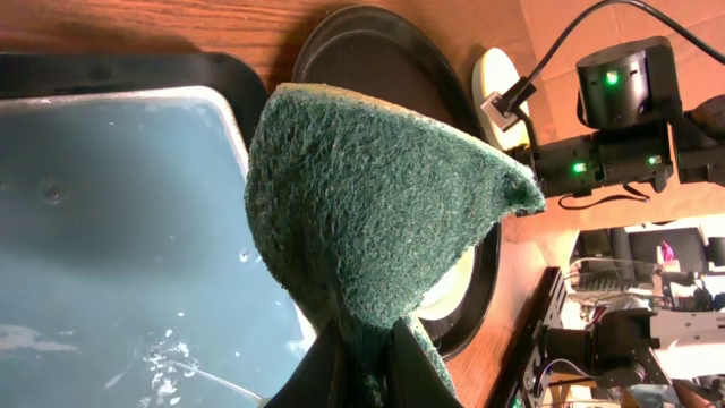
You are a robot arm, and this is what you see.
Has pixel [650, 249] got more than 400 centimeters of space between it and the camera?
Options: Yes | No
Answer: No
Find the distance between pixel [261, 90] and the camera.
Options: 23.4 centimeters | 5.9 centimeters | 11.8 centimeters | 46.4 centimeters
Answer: 23.4 centimeters
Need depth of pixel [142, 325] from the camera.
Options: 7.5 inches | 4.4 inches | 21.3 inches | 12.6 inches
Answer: 7.5 inches
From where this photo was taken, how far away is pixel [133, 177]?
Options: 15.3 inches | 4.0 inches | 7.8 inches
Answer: 7.8 inches
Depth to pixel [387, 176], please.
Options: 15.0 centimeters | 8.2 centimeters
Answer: 8.2 centimeters
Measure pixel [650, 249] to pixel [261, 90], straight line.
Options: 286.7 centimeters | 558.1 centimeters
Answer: 286.7 centimeters
